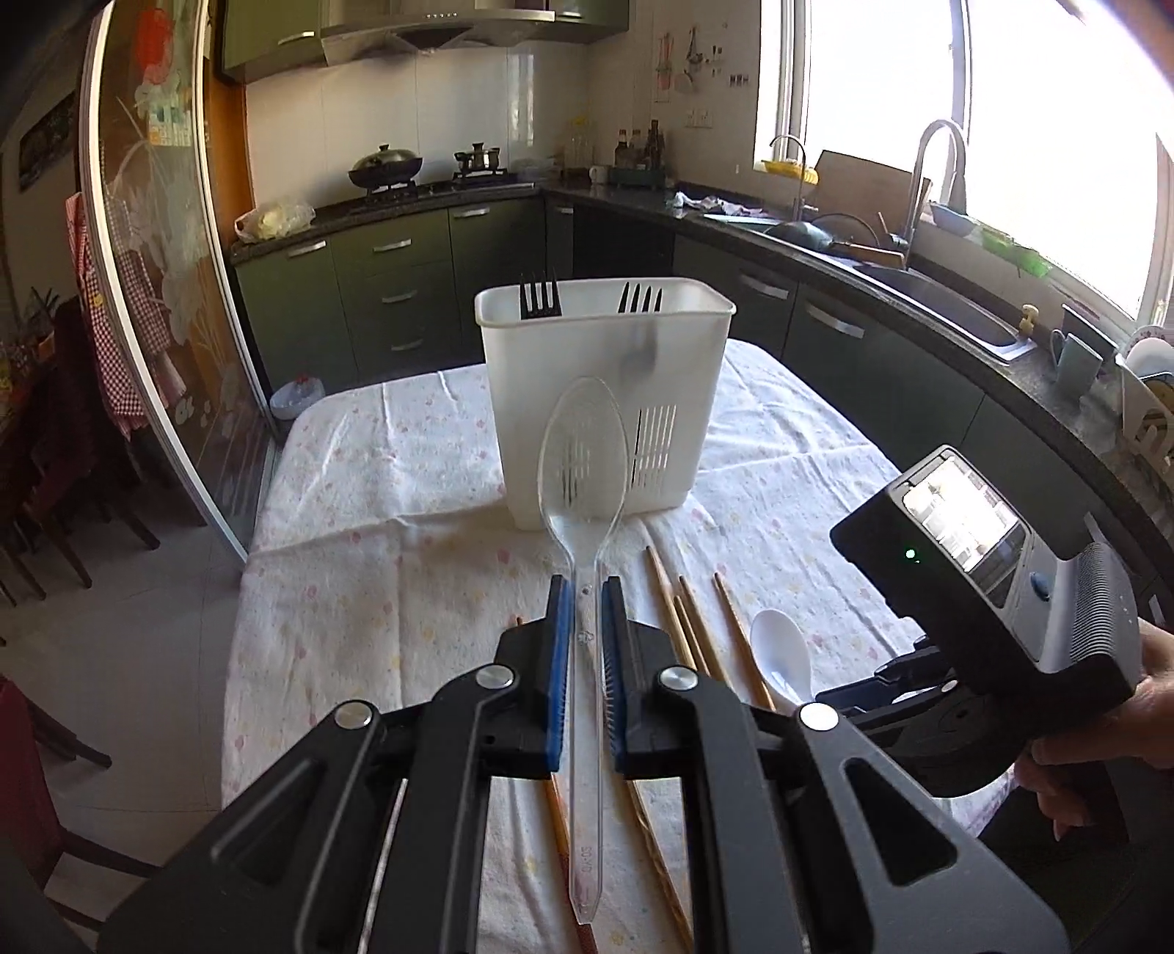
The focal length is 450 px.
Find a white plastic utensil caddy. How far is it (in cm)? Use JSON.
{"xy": [658, 362], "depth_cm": 24.6}
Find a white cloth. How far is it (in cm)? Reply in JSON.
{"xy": [389, 571], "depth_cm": 29.2}
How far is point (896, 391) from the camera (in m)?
0.60
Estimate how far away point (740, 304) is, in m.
0.89
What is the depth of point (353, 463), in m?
0.38
